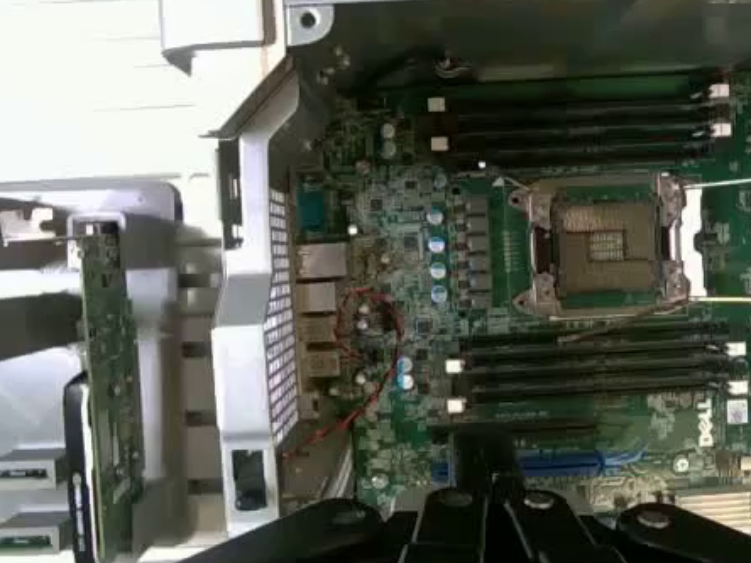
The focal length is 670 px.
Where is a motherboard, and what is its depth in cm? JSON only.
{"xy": [569, 264], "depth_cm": 36.1}
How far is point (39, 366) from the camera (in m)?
0.372
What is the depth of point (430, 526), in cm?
10.0
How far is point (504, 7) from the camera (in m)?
0.229
